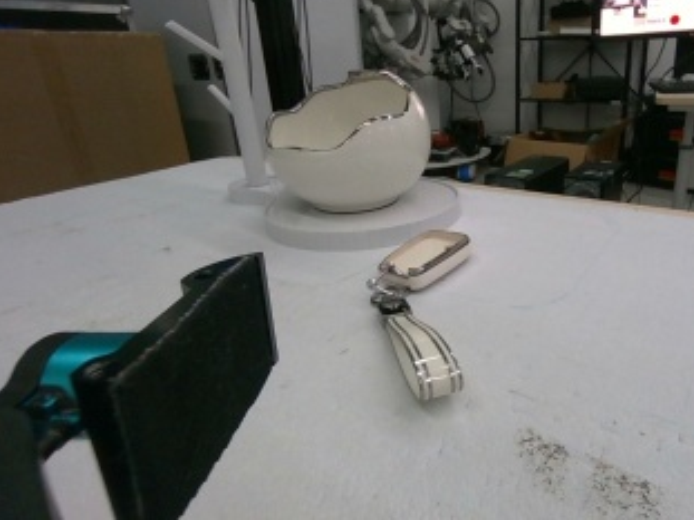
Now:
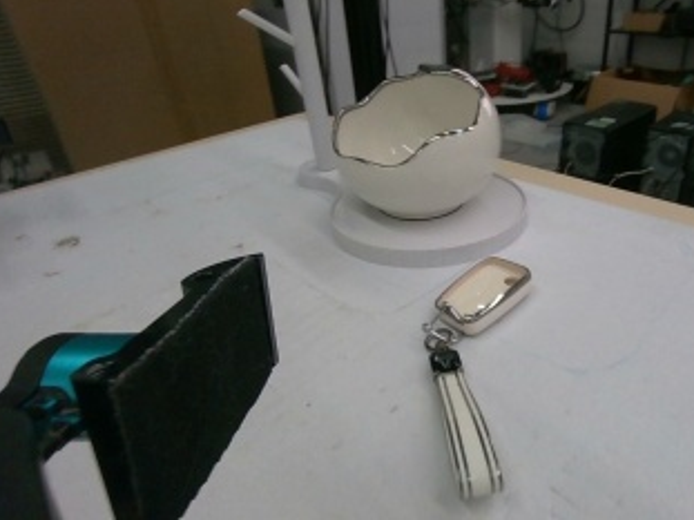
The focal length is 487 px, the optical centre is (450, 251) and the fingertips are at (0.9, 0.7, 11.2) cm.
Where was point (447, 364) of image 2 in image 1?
[396, 307]
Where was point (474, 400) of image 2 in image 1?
[428, 326]
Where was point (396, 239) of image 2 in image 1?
[333, 227]
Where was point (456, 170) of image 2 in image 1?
[388, 157]
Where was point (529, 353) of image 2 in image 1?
[475, 299]
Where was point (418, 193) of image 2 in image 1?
[353, 180]
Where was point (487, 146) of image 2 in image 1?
[417, 138]
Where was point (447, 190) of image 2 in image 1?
[382, 179]
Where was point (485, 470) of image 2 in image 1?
[444, 371]
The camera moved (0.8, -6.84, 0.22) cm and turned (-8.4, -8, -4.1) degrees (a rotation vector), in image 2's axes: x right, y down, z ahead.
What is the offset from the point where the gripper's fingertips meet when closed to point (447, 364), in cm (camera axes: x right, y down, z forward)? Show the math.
In image 1: (396, 307)
Lens distortion: small
Corrected for the turn = (396, 307) rotated by (8.4, 8, 4.1) degrees = (463, 234)
Disparity in y = 234 − 364 = -130 px
Pixels from centre = 234 − 251 = -17 px
Depth = (focal length × move down − pixels from centre × move ahead) ÷ disparity = (487 × (-6.84) − (-17) × 0.22) ÷ (-130) = (-3331.08 − (-3.74)) ÷ (-130) = -3327.34 ÷ (-130) = 25.6 cm
Right of the camera = (x − centre x) × depth ÷ focal length = (447 − 450) × 25.6 ÷ 487 = -0.2 cm
Down from the camera = (y − centre y) × depth ÷ focal length = (364 − 251) × 25.6 ÷ 487 = 5.9 cm
From the fingertips = (right, down, depth) − fingertips = (-0.2, 5.9, 25.6) − (0.9, 0.7, 11.2) = (-1.1, 5.2, 14.4) cm
Would closing now pinch that exact spot? no
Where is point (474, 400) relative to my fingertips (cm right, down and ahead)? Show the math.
In image 1: (428, 326)
Lens distortion: small
Corrected for the turn = (428, 326) rotated by (8.4, 8, 4.1) degrees = (493, 255)
Disparity in y = 255 − 400 = -145 px
Pixels from centre = 255 − 251 = 4 px
Depth = (focal length × move down − pixels from centre × move ahead) ÷ disparity = (487 × (-6.84) − 4 × 0.22) ÷ (-145) = (-3331.08 − 0.88) ÷ (-145) = -3331.96 ÷ (-145) = 23.0 cm
Right of the camera = (x − centre x) × depth ÷ focal length = (474 − 450) × 23.0 ÷ 487 = 1.1 cm
Down from the camera = (y − centre y) × depth ÷ focal length = (400 − 251) × 23.0 ÷ 487 = 7.0 cm
From the fingertips = (right, down, depth) − fingertips = (1.1, 7.0, 23.0) − (0.9, 0.7, 11.2) = (0.2, 6.3, 11.8) cm
Would closing now pinch that exact spot? no
